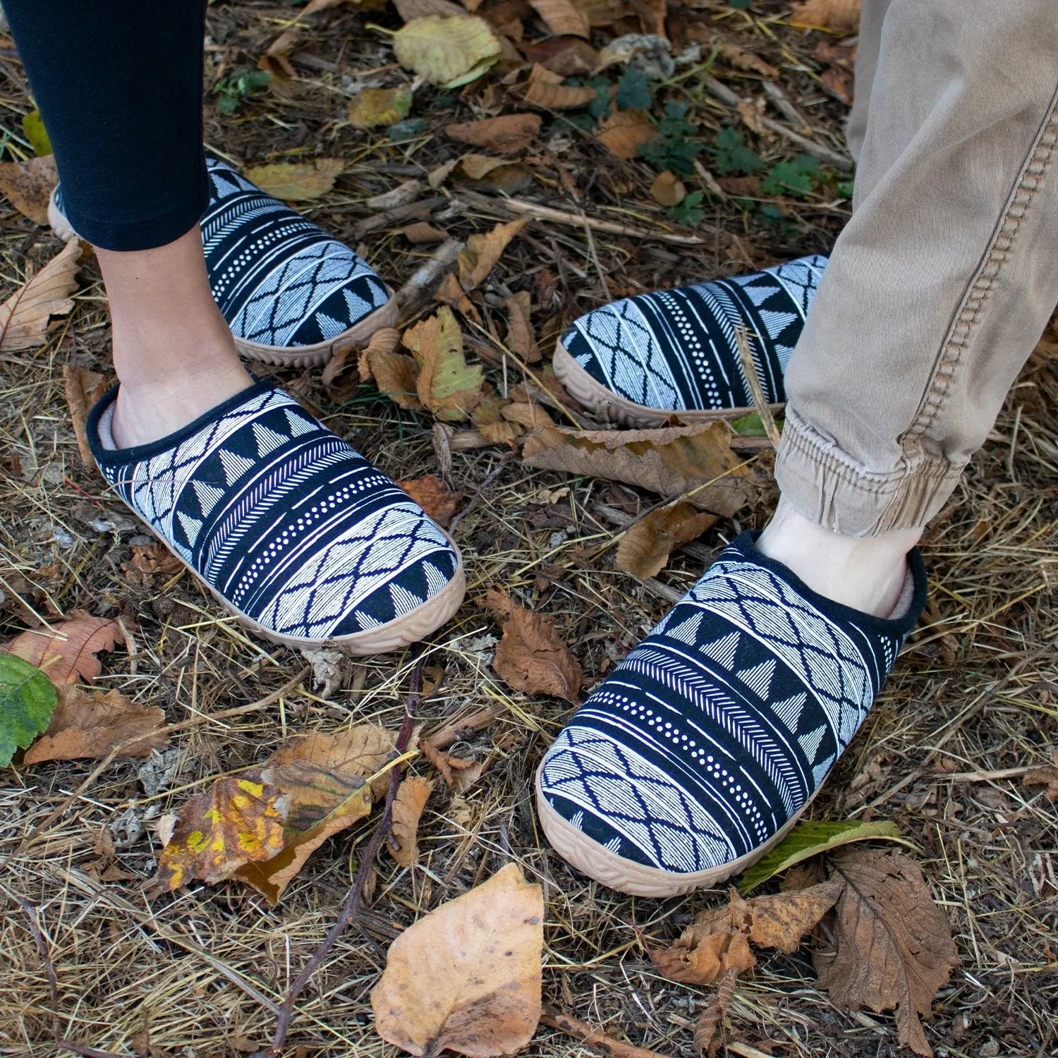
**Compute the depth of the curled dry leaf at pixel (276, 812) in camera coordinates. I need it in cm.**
~83.6 centimetres.

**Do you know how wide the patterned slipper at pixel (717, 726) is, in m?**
~0.116 metres.

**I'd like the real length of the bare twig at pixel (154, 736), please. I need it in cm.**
~18.5 centimetres.

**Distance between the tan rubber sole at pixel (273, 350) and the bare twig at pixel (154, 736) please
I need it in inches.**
~11.1 inches.

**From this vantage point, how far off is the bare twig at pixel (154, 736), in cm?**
~87.5 centimetres.

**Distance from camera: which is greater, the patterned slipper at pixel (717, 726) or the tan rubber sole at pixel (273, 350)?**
The tan rubber sole.

